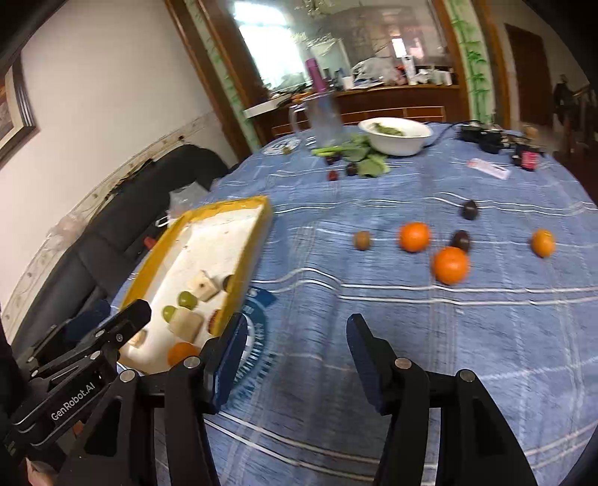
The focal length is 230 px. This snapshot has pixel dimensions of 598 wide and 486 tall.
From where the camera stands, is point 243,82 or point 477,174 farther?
point 243,82

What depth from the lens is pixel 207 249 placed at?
0.362 m

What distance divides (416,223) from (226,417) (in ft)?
0.862

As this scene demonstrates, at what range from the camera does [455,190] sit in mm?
268

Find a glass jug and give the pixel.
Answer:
(324,120)

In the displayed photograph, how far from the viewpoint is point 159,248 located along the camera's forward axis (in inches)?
13.48

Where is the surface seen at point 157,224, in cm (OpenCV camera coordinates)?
(-66.3, -16.3, 95.1)

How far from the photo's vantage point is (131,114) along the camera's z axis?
37.20 inches

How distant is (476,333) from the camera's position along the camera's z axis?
13.9cm

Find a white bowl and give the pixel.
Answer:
[396, 135]

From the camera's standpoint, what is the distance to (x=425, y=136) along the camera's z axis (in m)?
0.327

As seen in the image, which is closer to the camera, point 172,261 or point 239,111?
point 172,261

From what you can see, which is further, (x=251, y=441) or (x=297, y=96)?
(x=297, y=96)

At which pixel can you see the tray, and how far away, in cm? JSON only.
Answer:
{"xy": [258, 239], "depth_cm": 29.7}

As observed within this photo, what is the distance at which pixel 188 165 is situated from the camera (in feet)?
3.838

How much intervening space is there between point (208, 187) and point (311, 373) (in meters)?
1.283

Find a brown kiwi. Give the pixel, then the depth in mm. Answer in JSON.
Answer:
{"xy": [363, 240], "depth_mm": 244}

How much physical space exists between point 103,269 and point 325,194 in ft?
3.285

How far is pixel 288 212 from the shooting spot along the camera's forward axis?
1.181ft

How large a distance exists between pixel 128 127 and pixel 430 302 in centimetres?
161.6

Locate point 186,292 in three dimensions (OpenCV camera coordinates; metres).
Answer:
(-0.139, 0.044, 0.267)
